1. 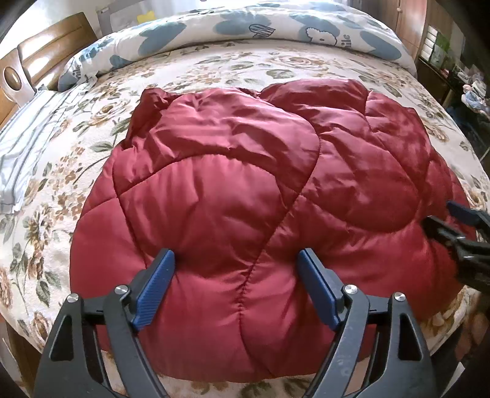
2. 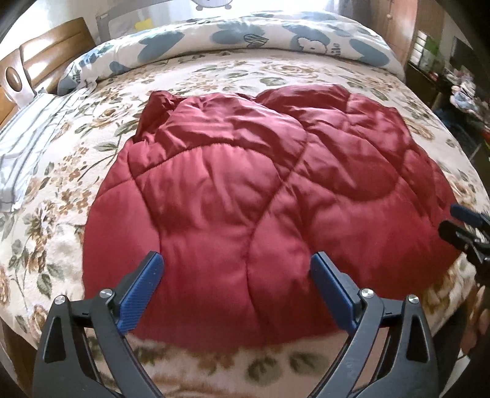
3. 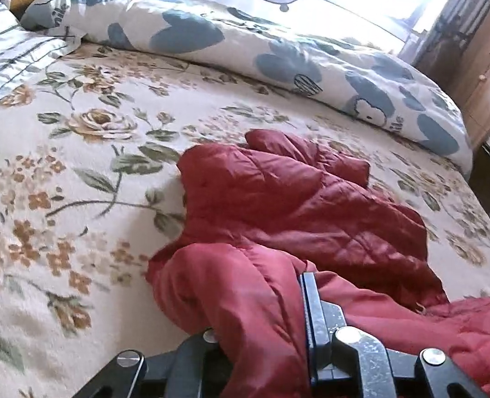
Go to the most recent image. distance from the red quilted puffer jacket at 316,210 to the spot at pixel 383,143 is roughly 26.1 inches
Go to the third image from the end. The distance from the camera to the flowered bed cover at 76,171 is 11.5 inches.
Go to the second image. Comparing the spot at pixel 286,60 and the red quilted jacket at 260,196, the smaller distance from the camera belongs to the red quilted jacket at 260,196.
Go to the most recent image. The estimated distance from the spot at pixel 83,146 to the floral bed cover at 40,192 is 4.8 inches.
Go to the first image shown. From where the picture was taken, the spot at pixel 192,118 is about 6.7 inches away.
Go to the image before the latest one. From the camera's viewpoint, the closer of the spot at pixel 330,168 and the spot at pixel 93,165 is the spot at pixel 330,168.
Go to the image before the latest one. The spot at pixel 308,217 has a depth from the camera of 4.9 inches.
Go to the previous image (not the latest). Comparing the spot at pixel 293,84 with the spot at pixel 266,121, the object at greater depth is the spot at pixel 293,84.
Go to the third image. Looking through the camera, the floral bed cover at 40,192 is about 13.4 inches away.
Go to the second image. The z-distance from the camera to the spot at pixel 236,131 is 6.9 inches.
